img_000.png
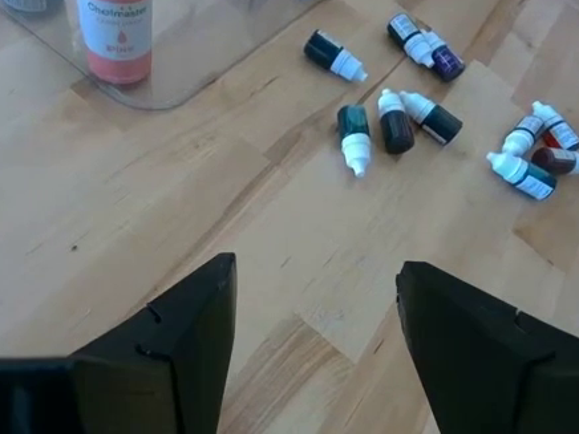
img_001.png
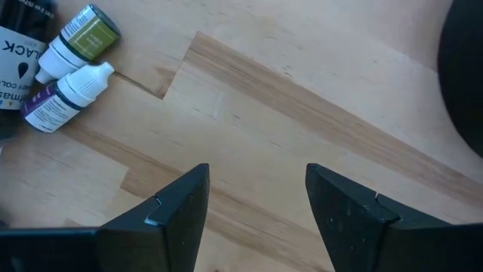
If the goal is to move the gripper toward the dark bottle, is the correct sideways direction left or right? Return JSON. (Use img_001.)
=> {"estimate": "left"}
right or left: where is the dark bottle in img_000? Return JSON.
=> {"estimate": "right"}
